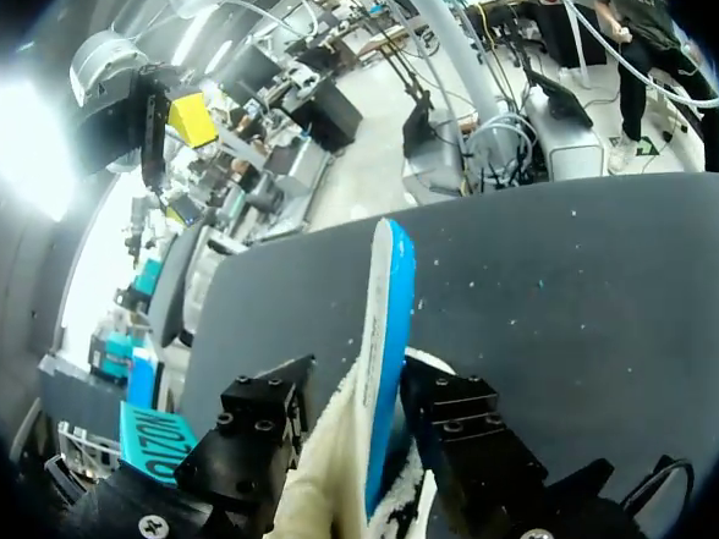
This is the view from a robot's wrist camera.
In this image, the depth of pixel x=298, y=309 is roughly 12 in.
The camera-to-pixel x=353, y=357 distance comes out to 9 in.
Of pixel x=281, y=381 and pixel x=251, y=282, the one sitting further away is pixel x=251, y=282.
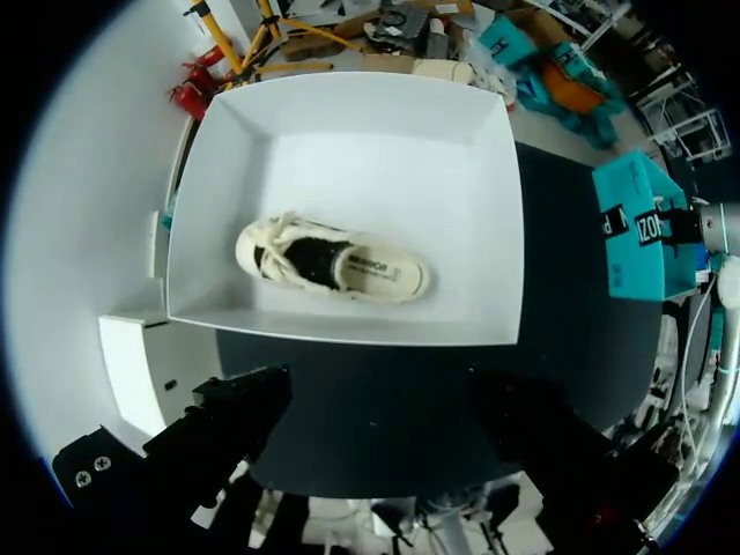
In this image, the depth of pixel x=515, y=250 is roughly 9 in.
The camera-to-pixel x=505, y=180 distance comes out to 9 in.
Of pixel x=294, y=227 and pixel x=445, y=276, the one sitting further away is pixel x=445, y=276.
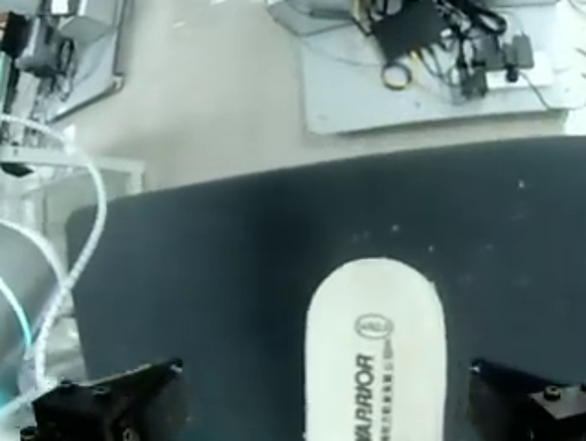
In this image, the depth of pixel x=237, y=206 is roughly 17 in.
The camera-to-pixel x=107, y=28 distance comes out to 62 in.
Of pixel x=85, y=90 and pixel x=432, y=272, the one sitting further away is pixel x=85, y=90.
